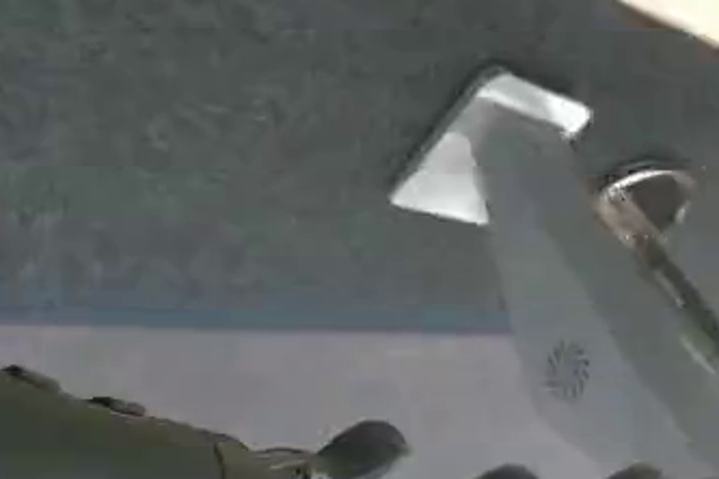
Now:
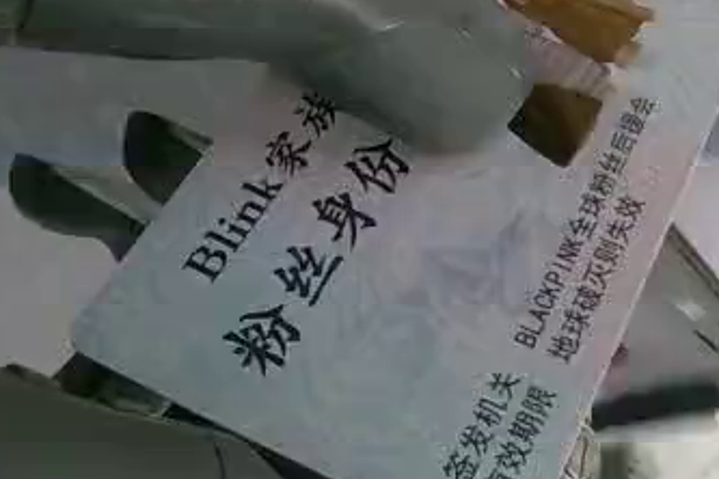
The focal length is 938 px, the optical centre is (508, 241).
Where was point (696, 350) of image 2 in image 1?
out of view
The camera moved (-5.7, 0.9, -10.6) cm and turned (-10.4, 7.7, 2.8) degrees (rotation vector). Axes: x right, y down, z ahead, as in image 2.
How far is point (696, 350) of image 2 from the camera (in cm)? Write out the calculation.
Same point in image 1: out of view, so can't triangulate
Depth by eye ≈ 143.7 cm
